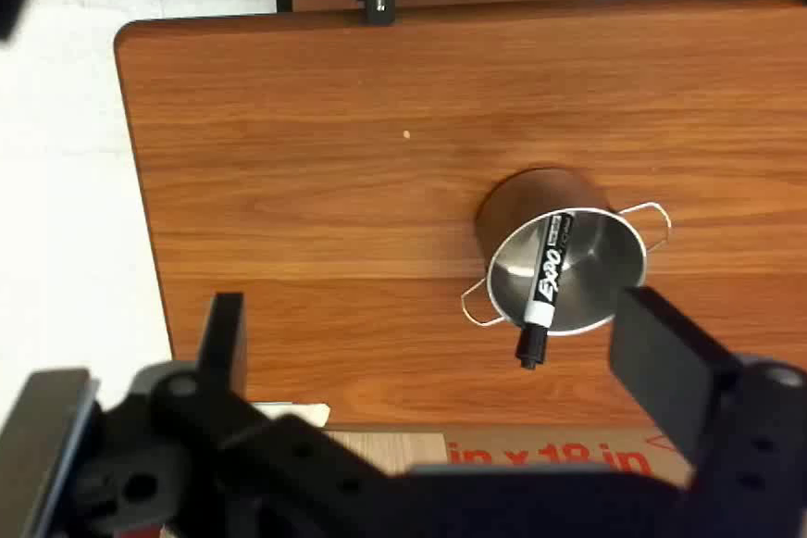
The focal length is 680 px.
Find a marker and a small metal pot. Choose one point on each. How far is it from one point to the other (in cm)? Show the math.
Marker: pixel (558, 223), depth ≈ 45.9 cm
Small metal pot: pixel (538, 193), depth ≈ 44.2 cm
Offset across the image ≈ 2.7 cm
Depth offset = 45.9 - 44.2 = 1.7 cm
Straight-line distance = √(offset across the image² + depth offset²) = √(2.7² + 1.7²) = 3.2 cm
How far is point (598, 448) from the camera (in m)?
0.575
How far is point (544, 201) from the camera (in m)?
0.430
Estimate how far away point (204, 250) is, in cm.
52.7
